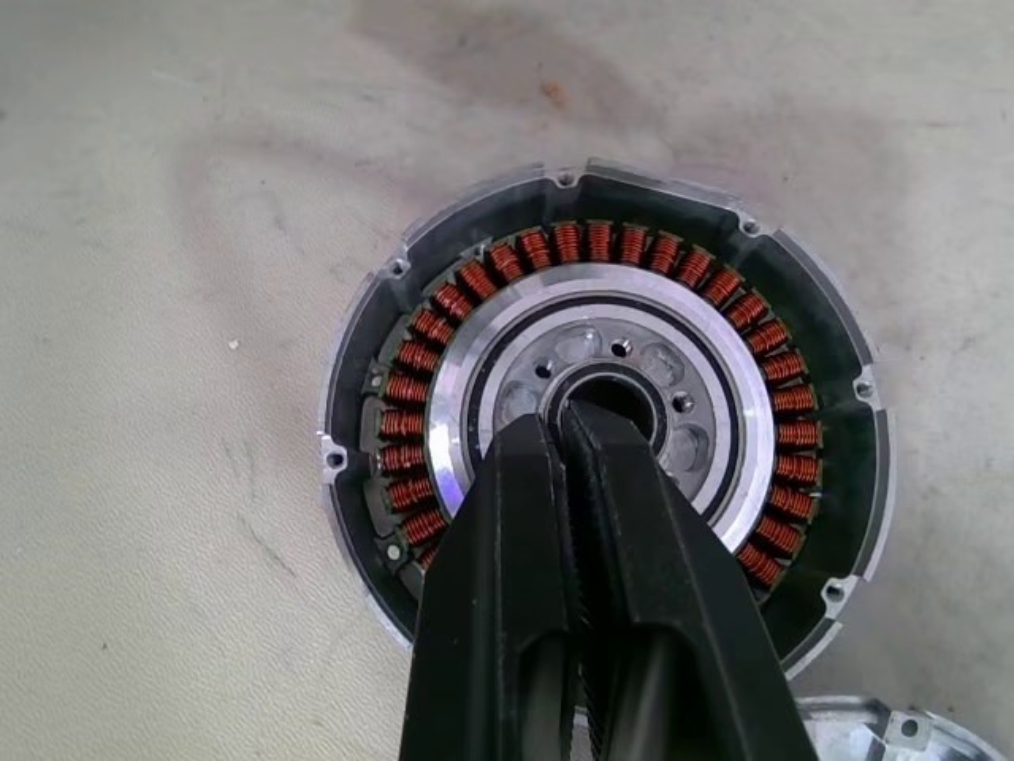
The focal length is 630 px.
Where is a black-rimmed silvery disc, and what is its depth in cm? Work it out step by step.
Pixel: (621, 289)
Opposite edges: (325, 385), (890, 434)
Span in the image = sqrt((890 - 325)**2 + (434 - 385)**2) = 567 px
Physical span ~ 9.8 cm
Depth = focal length * physical span / span in the image = 630 * 9.8 / 567 = 10.9 cm
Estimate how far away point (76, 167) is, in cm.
15.0
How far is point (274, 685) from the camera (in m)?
0.123
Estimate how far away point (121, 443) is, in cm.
13.4
